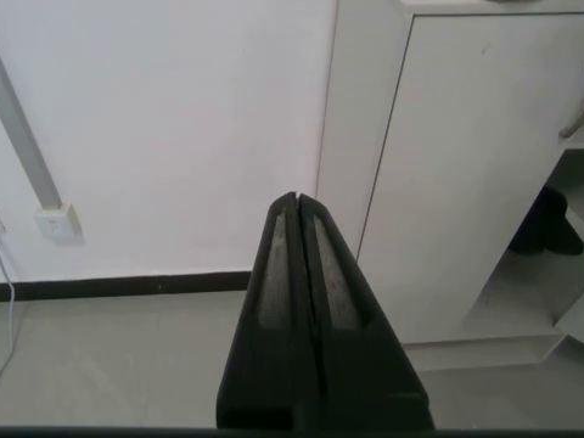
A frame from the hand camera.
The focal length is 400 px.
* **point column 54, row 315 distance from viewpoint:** 1047 mm
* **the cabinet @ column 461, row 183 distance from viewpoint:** 605 mm
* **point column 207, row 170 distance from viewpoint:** 888 mm
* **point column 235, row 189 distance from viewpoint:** 931 mm
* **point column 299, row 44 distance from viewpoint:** 741 mm
